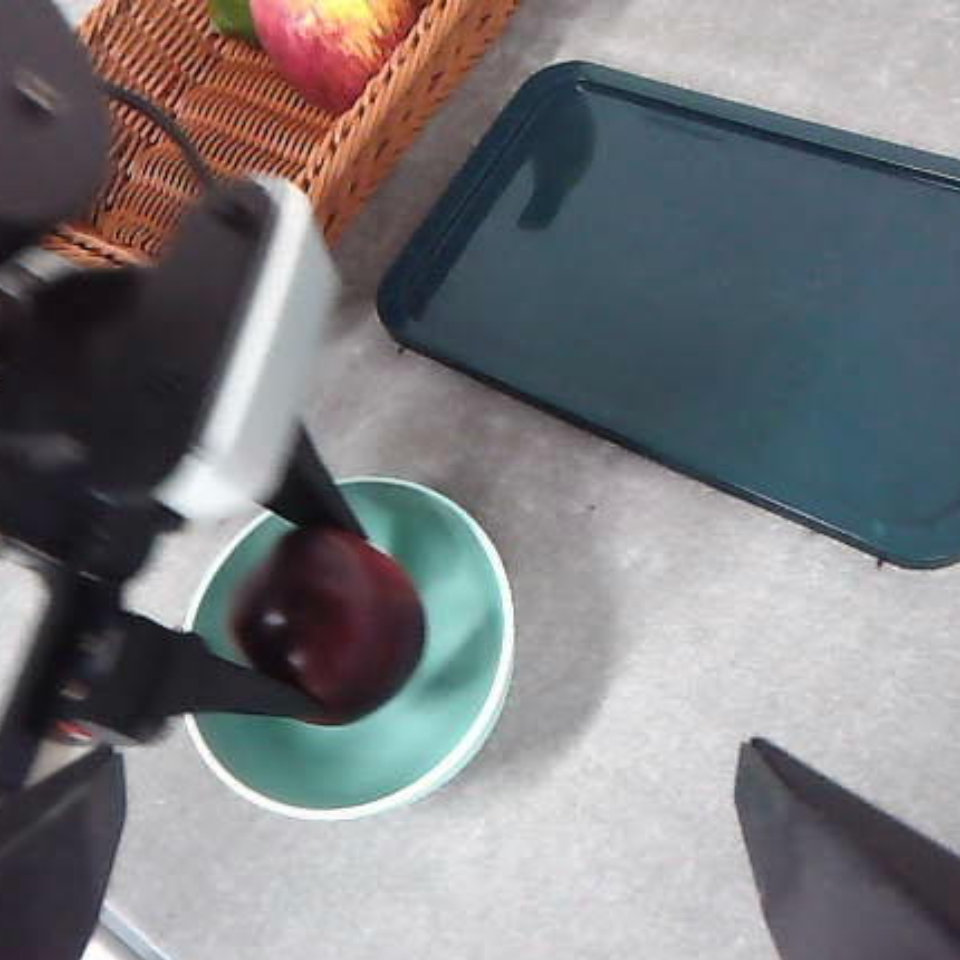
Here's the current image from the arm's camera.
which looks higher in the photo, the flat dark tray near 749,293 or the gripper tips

the flat dark tray near 749,293

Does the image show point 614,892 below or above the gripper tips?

below

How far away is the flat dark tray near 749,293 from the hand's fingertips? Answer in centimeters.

33.3 centimeters

